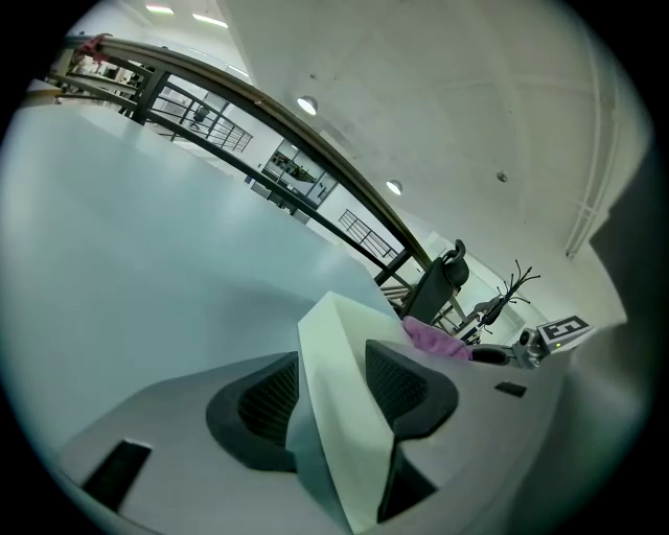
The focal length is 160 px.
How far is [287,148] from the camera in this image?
17.294 ft

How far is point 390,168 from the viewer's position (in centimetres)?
453.1

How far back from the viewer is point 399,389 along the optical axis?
0.207 ft

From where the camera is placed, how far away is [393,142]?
351.4 centimetres

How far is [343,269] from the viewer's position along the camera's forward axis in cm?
45.0

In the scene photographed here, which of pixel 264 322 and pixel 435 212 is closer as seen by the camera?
pixel 264 322

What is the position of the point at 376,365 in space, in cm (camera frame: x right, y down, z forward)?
(2.6, 5.9, 8.4)

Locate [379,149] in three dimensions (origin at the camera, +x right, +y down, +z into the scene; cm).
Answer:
(140.5, -359.7, 410.2)

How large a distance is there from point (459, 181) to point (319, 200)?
211.88 inches

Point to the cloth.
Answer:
(434, 340)

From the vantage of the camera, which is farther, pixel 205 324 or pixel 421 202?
pixel 421 202

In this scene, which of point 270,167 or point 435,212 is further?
point 270,167

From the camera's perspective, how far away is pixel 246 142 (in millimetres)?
4385

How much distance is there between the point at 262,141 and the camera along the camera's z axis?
179.92 inches

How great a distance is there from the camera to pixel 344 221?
6.71 meters

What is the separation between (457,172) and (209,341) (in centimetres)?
467.1

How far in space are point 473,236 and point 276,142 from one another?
6.88 meters

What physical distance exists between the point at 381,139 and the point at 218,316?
17.527 feet
